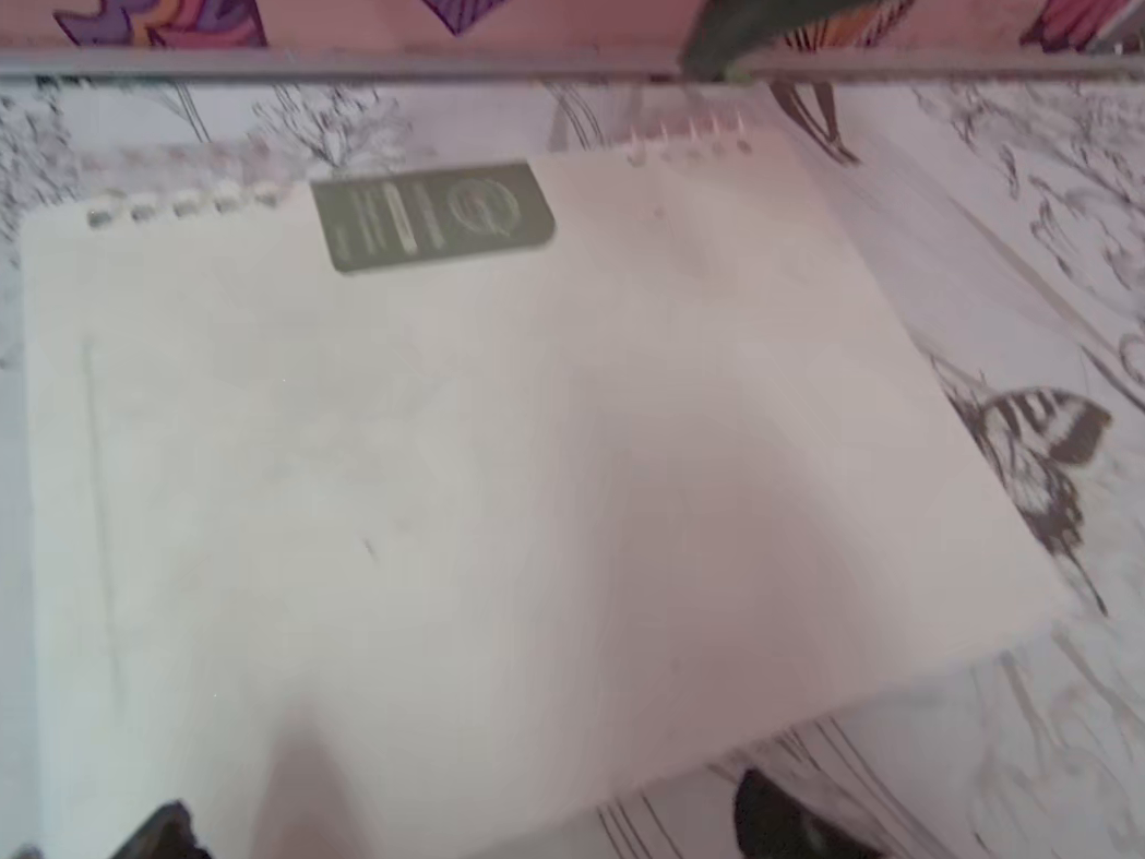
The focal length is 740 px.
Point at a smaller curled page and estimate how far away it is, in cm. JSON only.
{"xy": [517, 490], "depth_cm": 15.6}
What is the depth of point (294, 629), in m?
0.135
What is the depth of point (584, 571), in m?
0.151
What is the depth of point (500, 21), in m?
0.311
